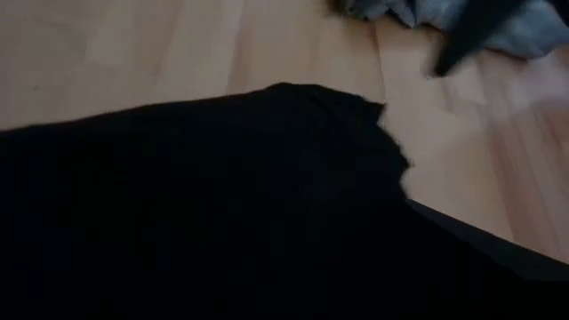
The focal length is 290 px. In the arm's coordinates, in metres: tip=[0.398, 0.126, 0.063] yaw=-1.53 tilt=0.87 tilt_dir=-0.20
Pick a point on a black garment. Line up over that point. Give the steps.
Black garment: at (232, 180)
Where the gripper would land: (275, 242)
Error right in the image ≈ -0.027 m
Error up in the image ≈ 0.033 m
Image right, in the arm's axes = (cos(yaw), sin(yaw)) = (cos(-1.53), sin(-1.53)) = (0.041, -0.999)
Image up, in the arm's axes = (-sin(yaw), cos(yaw)) = (0.999, 0.041)
Move = error right × image right + error up × image up = -0.027 × (0.041, -0.999) + 0.033 × (0.999, 0.041) = (0.032, 0.028) m
Target = tip + move = (0.398, 0.126) + (0.032, 0.028) = (0.430, 0.154) m
Length of the move = √(0.032² + 0.028²) = 0.043 m
Already lined up (within 0.02 m)? 0.043 ≥ 0.02, so no
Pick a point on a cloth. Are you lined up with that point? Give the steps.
Cloth: at (534, 32)
Where the gripper would land: (275, 242)
Error right in the image ≈ 0.310 m
Error up in the image ≈ 0.266 m
Image right, in the arm's axes = (cos(yaw), sin(yaw)) = (cos(-1.53), sin(-1.53)) = (0.041, -0.999)
Image up, in the arm's axes = (-sin(yaw), cos(yaw)) = (0.999, 0.041)
Move = error right × image right + error up × image up = 0.310 × (0.041, -0.999) + 0.266 × (0.999, 0.041) = (0.278, -0.299) m
Target = tip + move = (0.398, 0.126) + (0.278, -0.299) = (0.676, -0.173) m
Length of the move = √(0.278² + (-0.299)²) = 0.408 m
Lined up (within 0.02 m)? 0.408 ≥ 0.02, so no
